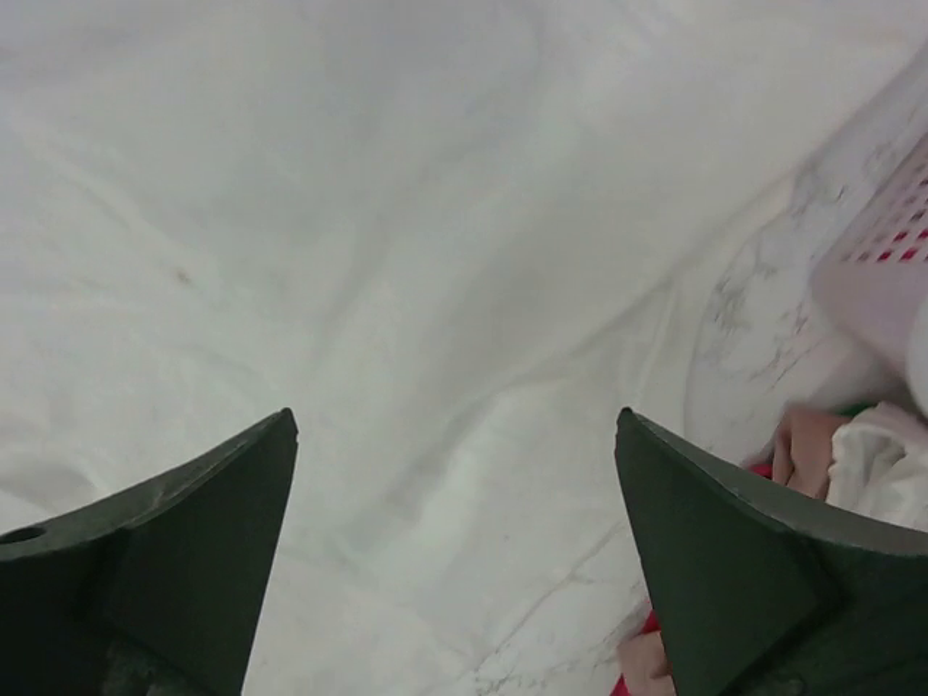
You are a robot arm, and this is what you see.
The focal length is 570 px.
With respect to the gripper tips, the lateral displacement of the white cloth at 877,474 is 21.0 cm right.
The remaining forward travel before the fingers are even with the white cloth at 877,474 is 5.2 cm.
